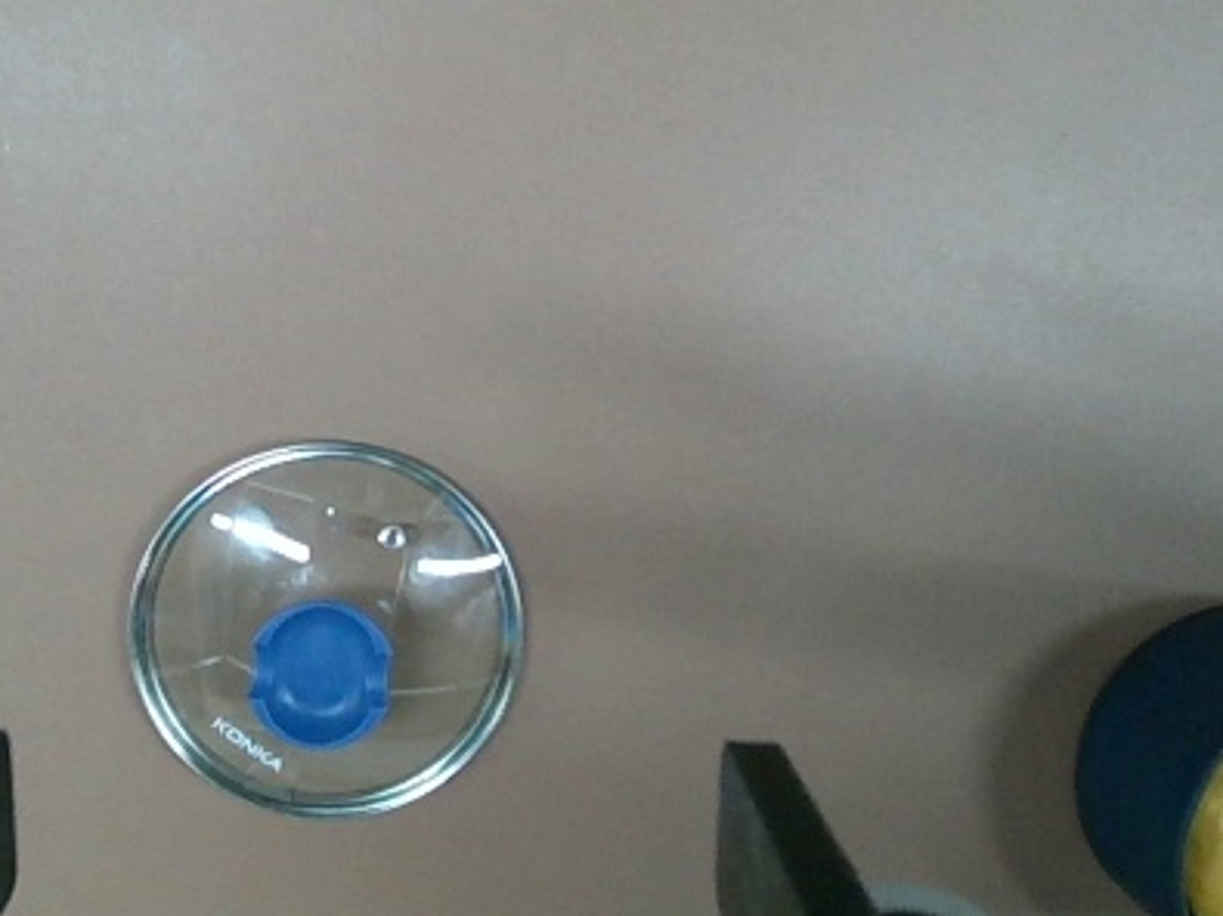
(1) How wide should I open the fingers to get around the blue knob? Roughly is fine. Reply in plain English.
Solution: It measures about 5 cm.
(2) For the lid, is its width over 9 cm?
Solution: Yes.
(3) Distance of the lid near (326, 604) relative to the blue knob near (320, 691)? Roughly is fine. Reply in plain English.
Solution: Around 4 cm.
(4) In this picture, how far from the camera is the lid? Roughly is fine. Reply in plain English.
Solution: That's 48 cm.
